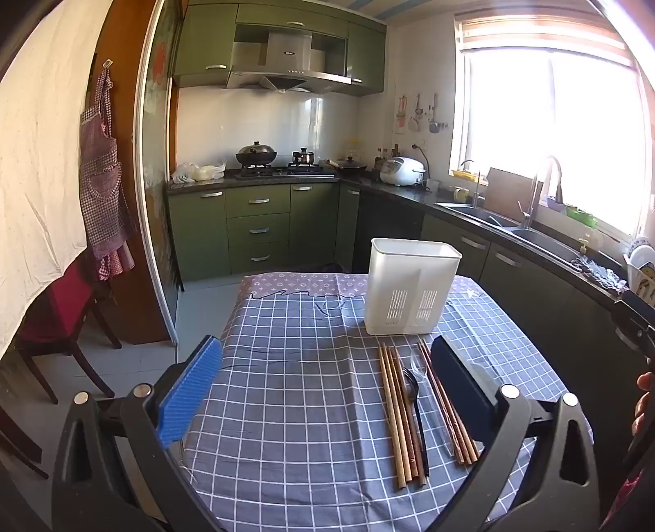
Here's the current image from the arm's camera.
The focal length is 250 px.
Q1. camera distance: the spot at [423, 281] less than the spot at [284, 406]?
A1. no

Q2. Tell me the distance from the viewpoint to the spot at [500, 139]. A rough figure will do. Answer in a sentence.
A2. The depth of the spot at [500, 139] is 1.20m.

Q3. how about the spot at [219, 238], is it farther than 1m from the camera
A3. yes

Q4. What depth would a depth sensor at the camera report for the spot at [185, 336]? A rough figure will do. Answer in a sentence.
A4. The distance from the camera to the spot at [185, 336] is 1.31m.

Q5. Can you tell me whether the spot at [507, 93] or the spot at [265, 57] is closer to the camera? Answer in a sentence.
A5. Of the spot at [507, 93] and the spot at [265, 57], nearest the camera position is the spot at [507, 93].

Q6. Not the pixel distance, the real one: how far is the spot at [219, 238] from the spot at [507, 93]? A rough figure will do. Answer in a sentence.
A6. Measured in 3D, the distance from the spot at [219, 238] to the spot at [507, 93] is 2.26m.

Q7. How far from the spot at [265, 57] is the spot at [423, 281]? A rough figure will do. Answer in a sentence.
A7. A straight line from the spot at [423, 281] to the spot at [265, 57] would be 2.03m long.

